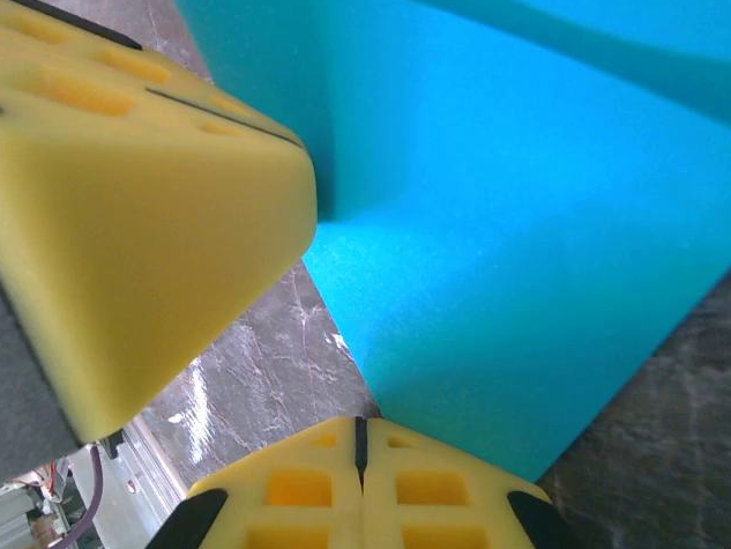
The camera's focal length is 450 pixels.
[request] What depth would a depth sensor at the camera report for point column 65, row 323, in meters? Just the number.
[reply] 0.041
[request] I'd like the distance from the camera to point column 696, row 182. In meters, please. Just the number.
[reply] 0.042
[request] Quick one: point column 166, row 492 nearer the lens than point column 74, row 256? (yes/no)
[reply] no
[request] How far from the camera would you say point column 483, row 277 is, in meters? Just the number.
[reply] 0.062
